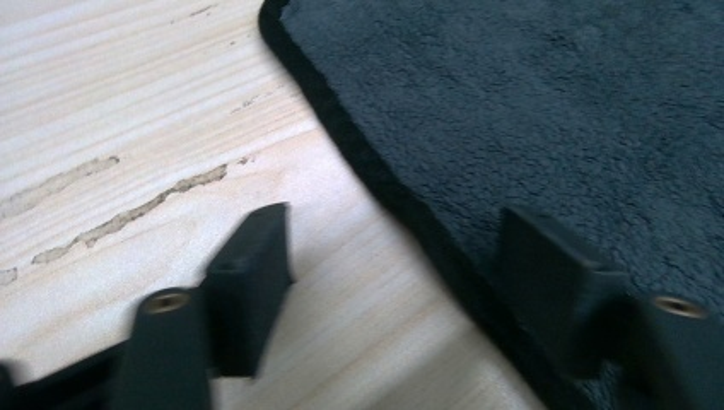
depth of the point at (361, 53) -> Looks like 14.7 cm.
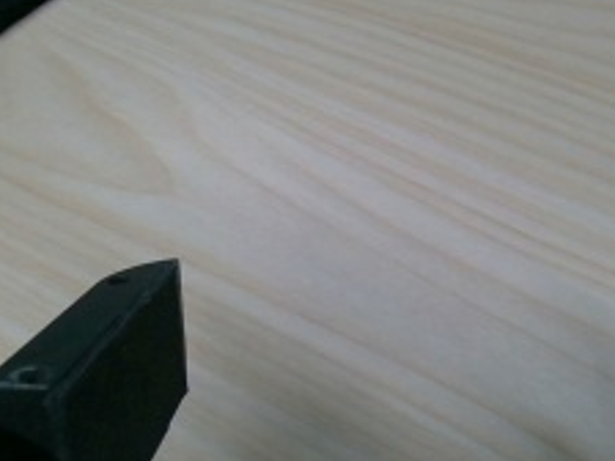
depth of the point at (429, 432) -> Looks like 11.5 cm.
